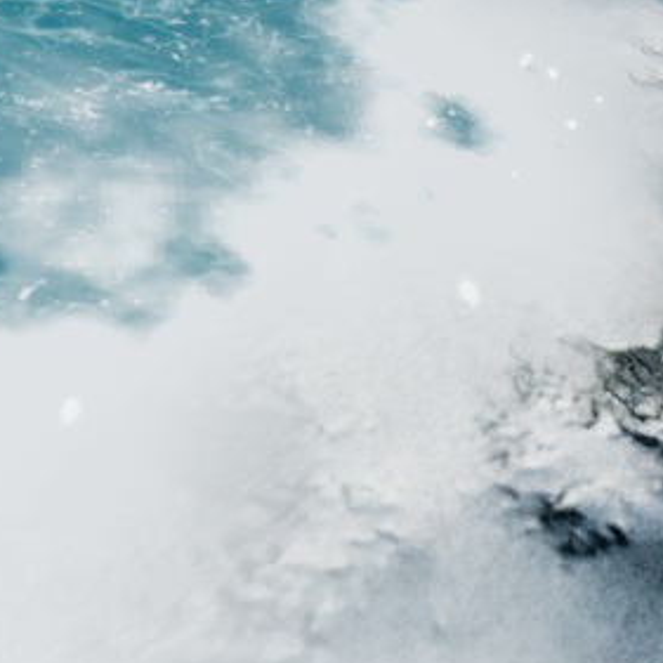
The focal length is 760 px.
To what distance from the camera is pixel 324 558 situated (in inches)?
97.1

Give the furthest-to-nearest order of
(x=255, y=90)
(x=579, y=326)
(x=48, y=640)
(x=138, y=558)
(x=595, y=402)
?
(x=255, y=90) > (x=579, y=326) > (x=595, y=402) > (x=138, y=558) > (x=48, y=640)

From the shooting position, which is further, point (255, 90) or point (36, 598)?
point (255, 90)

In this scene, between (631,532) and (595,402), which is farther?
(595,402)

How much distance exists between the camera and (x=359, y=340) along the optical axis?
3.12 meters

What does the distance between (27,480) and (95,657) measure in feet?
2.10

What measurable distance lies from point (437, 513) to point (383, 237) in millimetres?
1509

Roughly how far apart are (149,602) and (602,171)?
3438mm

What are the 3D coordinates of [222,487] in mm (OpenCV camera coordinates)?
(-334, 505, 2633)

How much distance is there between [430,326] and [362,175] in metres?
1.15

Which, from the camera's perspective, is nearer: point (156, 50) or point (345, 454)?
point (345, 454)

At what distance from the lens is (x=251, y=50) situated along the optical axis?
4.74m

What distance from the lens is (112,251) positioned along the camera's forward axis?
134 inches

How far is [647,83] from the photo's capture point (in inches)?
203

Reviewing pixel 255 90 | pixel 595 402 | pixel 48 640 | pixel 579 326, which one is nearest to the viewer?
pixel 48 640

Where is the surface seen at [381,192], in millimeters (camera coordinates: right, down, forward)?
(278, -734, 3909)

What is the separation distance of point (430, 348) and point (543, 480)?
73 centimetres

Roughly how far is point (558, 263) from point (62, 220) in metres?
2.32

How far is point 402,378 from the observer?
299 centimetres

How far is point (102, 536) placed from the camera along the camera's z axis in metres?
2.52

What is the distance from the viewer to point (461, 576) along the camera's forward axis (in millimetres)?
2469

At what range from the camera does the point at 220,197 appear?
371cm

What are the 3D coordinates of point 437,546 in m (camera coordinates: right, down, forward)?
(0.37, 0.70, 2.52)
